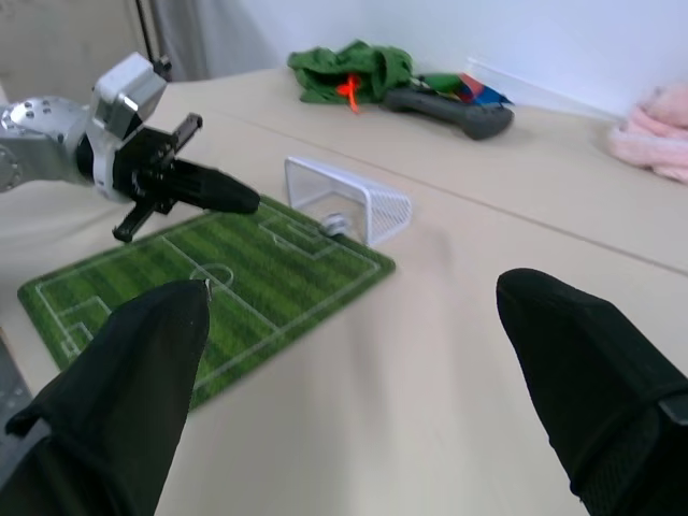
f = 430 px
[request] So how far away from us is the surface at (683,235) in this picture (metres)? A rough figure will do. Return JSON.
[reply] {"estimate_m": 0.38}
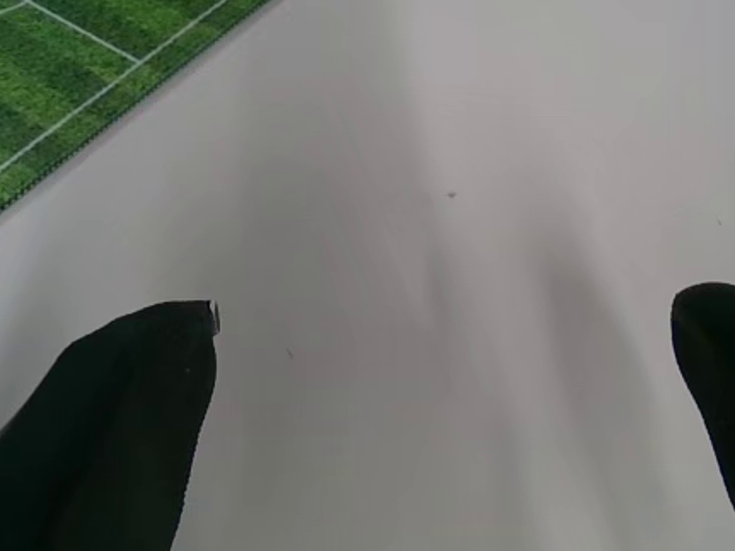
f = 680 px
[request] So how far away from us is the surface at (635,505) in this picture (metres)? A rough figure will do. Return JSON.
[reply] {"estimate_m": 0.12}
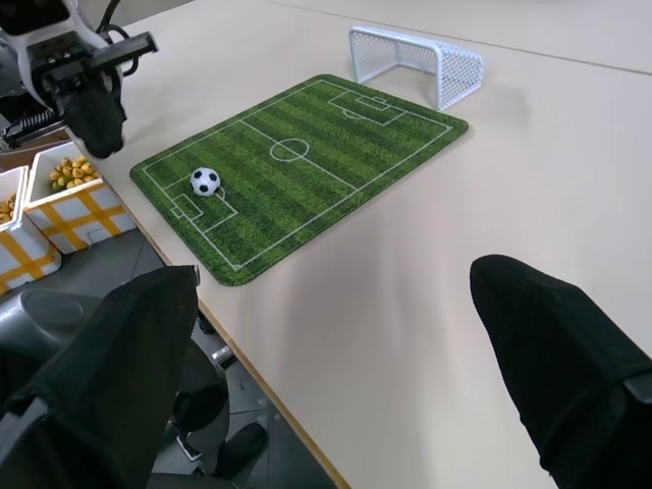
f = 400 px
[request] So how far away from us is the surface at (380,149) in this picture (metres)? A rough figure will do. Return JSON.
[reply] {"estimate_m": 0.32}
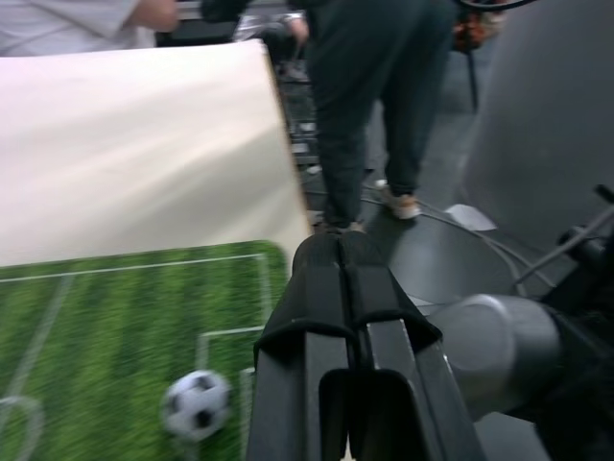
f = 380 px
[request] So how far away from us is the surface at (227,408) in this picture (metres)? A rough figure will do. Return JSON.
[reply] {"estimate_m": 0.14}
